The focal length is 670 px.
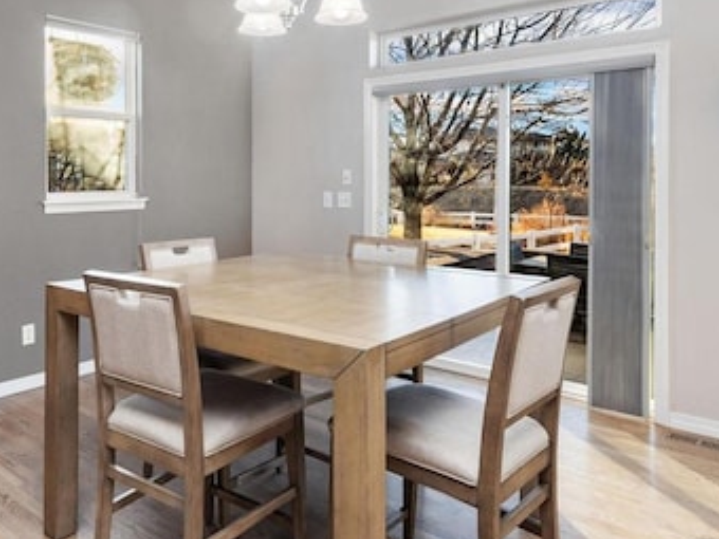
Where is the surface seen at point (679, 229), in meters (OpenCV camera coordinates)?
(1.51, -0.21, 3.52)

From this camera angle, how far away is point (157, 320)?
177cm

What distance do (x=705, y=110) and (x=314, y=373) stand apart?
2603mm

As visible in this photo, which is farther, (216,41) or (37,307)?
(216,41)

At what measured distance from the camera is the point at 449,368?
4.37 metres

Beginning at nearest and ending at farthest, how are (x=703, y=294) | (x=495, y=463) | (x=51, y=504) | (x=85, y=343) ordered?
(x=495, y=463) < (x=51, y=504) < (x=703, y=294) < (x=85, y=343)

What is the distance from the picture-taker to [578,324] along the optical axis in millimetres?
4025

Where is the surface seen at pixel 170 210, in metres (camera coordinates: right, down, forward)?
(-1.31, -0.41, 4.48)

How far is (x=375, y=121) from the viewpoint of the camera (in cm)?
445

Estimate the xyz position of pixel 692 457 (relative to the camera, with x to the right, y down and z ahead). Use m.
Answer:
(1.43, 0.80, 3.33)

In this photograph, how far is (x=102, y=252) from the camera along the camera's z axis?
13.4 feet

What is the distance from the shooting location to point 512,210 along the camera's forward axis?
4.13 metres

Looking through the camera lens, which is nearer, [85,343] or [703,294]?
[703,294]

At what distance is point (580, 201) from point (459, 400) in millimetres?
2067

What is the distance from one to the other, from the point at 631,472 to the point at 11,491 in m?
2.54

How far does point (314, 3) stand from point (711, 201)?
8.99ft

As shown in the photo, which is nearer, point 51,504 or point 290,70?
point 51,504

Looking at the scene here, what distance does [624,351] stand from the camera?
379cm

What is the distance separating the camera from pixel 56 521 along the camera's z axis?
226 centimetres

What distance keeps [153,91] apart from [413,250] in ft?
7.35

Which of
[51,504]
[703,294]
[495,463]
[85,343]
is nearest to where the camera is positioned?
[495,463]

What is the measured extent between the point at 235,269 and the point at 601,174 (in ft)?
6.82

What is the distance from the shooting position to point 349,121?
4494 millimetres
